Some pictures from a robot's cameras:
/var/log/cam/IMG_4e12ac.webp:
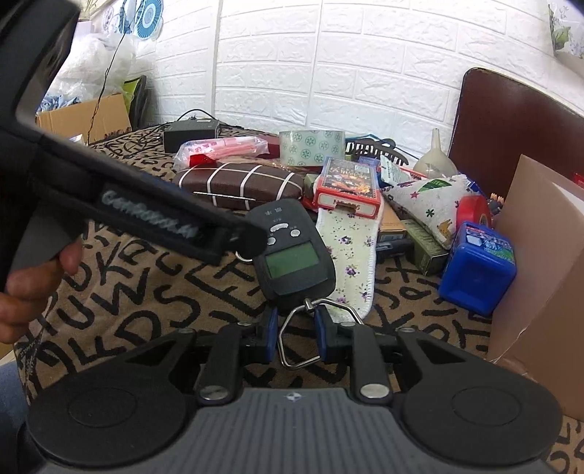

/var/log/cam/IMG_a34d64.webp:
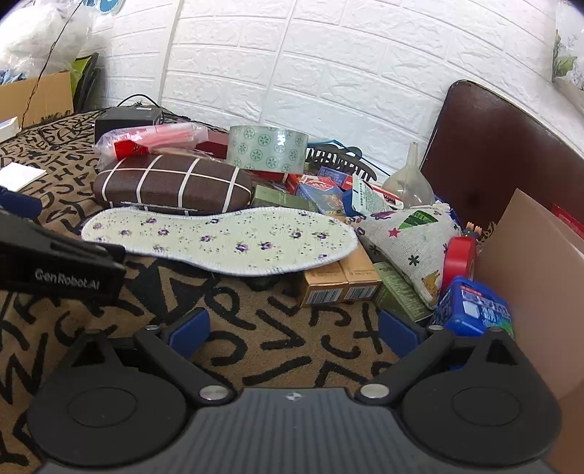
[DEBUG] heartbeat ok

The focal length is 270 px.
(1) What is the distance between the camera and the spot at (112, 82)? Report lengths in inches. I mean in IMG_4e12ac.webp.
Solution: 23.4 inches
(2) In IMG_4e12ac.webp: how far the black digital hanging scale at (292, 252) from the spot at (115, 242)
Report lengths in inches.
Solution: 6.2 inches
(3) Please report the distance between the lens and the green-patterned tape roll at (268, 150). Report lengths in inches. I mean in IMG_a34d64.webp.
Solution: 8.7 inches
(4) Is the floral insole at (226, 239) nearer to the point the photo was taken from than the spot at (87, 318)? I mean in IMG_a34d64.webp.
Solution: No
